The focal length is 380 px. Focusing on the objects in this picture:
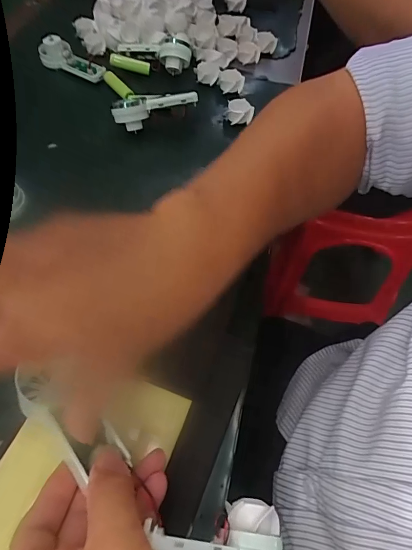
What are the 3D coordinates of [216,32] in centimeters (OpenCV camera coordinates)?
(1.3, -31.1, 48.6)

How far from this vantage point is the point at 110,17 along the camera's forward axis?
506 mm

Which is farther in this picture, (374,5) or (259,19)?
(259,19)

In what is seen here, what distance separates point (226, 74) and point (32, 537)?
0.471 meters

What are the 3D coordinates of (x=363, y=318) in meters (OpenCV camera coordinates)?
(0.410, 0.112, 0.983)

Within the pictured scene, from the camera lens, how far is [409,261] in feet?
2.707

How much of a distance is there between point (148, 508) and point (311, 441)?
0.521 feet

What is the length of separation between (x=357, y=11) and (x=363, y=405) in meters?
0.425

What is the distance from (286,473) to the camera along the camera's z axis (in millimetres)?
307

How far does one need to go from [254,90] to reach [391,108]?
0.836 ft

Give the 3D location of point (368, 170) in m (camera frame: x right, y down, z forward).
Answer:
(0.120, -0.077, 0.278)

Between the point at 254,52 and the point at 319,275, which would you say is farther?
the point at 319,275

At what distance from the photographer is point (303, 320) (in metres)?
1.051

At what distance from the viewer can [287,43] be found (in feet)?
1.719

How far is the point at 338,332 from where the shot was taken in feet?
3.382

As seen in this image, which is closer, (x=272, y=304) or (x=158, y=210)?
(x=158, y=210)

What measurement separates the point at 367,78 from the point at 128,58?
0.318 m

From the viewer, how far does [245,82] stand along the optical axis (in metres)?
0.478

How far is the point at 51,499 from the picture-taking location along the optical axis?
0.691ft

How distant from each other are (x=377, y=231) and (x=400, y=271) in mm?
139

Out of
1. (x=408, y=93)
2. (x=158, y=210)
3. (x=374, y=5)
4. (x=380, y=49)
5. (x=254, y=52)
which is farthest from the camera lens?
(x=254, y=52)

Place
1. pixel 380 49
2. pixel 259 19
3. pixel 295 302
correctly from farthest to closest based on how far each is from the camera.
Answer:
pixel 295 302 > pixel 259 19 > pixel 380 49

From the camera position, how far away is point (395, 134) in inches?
10.12
